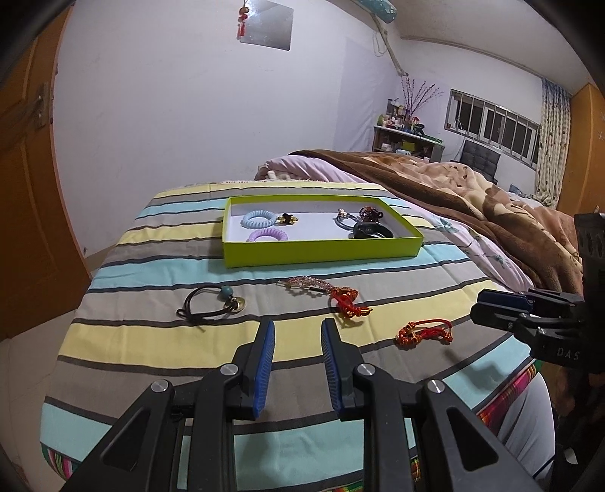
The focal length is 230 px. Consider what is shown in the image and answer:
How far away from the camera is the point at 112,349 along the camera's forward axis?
0.501ft

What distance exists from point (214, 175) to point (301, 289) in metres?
1.312

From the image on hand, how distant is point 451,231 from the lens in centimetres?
53.5

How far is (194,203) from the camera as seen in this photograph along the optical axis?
0.413 m

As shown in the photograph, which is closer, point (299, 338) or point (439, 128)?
point (299, 338)

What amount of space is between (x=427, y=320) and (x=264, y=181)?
1.548ft

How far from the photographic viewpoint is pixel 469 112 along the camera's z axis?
5.388ft

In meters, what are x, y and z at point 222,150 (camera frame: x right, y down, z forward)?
(-0.473, -0.697, 1.250)

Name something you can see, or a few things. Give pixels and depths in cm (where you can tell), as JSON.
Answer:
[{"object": "pink beaded strand", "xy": [307, 283]}, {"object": "striped bedspread", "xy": [151, 340], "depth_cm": 17.3}, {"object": "lime-green shallow cardboard tray", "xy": [321, 254], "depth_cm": 28.2}, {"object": "red knotted cord bracelet", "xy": [347, 303]}]

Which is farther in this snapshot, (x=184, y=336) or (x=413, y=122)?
(x=413, y=122)

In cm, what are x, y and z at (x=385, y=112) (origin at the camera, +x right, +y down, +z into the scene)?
(100.0, -176.7, 215.8)

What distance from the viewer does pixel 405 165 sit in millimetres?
1054

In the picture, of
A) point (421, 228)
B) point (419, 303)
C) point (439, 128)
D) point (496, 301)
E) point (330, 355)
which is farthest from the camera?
point (439, 128)

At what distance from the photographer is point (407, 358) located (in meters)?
0.183

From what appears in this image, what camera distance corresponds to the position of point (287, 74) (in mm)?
1201

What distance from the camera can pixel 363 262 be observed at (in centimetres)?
30.1

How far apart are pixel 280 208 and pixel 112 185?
3.674ft

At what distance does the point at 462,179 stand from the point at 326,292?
1.178m
